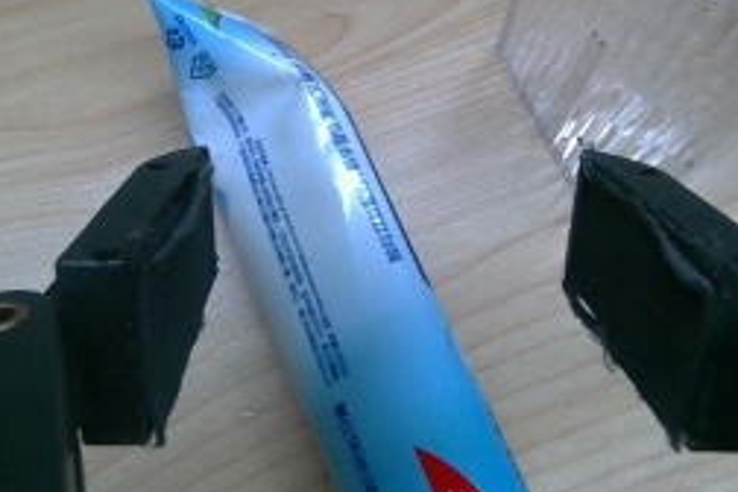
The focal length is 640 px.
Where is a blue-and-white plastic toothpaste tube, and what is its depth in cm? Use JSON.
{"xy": [414, 449], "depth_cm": 12.9}
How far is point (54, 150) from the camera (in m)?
0.199
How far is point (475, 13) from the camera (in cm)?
23.0
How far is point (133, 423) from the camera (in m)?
0.071
